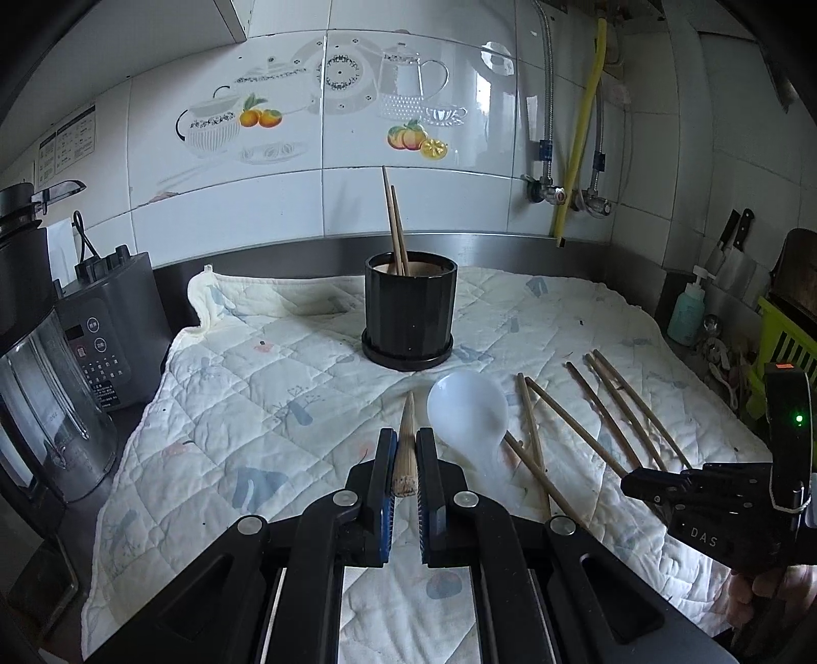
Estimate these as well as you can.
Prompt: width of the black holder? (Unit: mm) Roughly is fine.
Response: 98 millimetres.

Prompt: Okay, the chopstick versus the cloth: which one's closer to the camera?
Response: The chopstick.

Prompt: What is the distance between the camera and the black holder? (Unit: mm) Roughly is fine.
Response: 326 millimetres.

